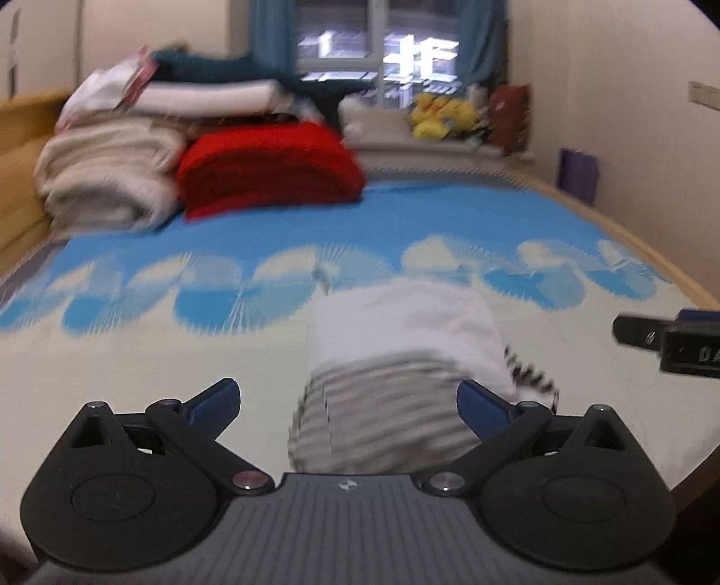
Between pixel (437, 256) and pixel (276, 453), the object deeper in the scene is pixel (437, 256).
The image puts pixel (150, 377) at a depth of 42.0 cm.
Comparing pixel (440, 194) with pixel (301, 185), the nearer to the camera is pixel (301, 185).
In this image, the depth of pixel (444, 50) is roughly 184.3 cm.
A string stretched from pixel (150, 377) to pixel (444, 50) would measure 256.6 cm.
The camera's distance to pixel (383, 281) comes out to 64.3 cm.
